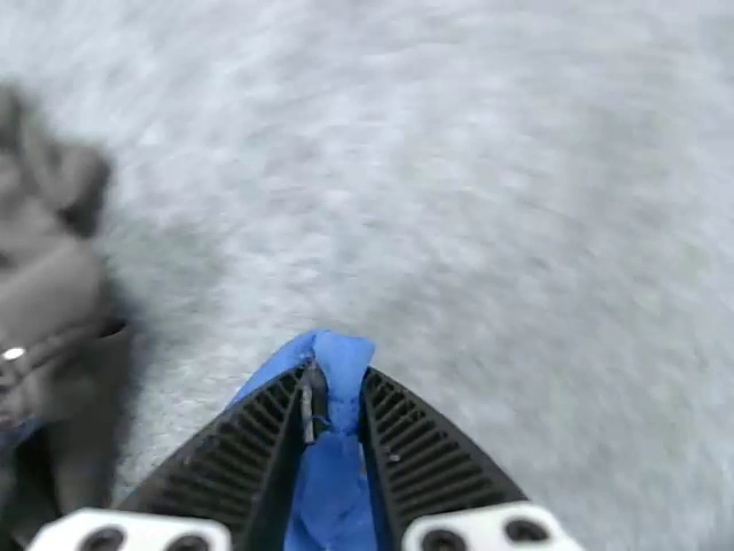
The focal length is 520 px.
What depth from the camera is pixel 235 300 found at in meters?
0.157

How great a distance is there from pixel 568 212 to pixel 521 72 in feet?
0.152

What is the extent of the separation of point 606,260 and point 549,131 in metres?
0.046

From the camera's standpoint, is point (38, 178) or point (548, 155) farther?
point (548, 155)

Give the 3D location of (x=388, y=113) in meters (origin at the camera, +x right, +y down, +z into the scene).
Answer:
(0.010, -0.047, 0.157)

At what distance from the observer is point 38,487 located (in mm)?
138

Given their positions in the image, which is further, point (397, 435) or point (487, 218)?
point (487, 218)

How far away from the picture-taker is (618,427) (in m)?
0.179

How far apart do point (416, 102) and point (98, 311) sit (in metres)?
0.105

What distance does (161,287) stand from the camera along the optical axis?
0.154 metres

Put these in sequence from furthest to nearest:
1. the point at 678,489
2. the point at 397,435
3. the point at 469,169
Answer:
the point at 678,489
the point at 469,169
the point at 397,435

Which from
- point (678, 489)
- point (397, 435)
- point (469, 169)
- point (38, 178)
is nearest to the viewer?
point (397, 435)

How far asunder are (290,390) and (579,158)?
0.118 meters

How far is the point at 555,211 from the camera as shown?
0.551 feet

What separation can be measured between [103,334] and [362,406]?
0.075 metres

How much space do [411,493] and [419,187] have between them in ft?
0.325

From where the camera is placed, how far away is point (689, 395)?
182 millimetres

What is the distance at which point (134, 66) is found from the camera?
0.146m

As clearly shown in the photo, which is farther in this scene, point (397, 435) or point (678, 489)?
point (678, 489)

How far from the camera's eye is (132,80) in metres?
0.146

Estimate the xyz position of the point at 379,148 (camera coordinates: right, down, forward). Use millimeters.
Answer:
(7, -37, 158)

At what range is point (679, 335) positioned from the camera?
0.589 feet

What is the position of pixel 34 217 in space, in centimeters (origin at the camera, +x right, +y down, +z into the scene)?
(-8.3, -1.4, 13.6)
